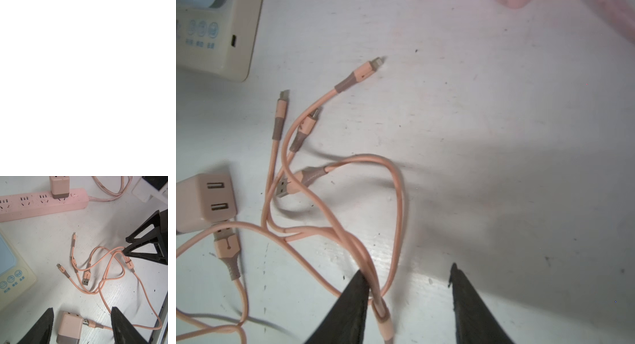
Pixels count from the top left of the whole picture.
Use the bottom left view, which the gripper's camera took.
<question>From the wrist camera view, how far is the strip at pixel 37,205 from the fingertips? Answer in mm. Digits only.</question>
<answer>236</answer>
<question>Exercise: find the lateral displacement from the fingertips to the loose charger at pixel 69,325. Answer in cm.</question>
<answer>2.5 left</answer>
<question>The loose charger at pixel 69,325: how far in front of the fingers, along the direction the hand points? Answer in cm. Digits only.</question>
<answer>3.9</answer>
